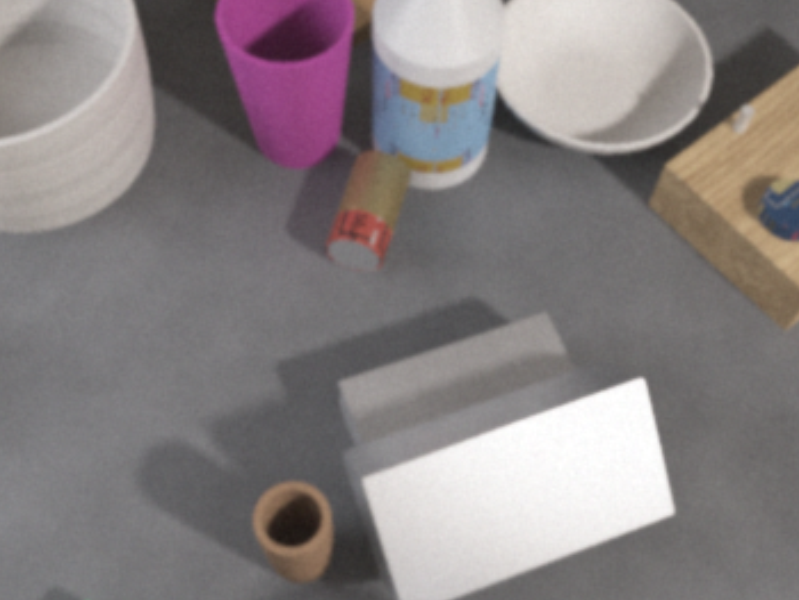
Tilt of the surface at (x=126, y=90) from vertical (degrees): 1
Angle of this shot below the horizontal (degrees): 61
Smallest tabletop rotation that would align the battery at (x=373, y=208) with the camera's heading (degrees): 13
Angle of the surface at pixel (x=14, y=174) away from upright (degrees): 2
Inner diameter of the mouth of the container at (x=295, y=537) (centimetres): 2.7
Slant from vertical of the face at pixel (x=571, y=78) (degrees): 90
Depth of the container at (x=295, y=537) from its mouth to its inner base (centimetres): 5.7
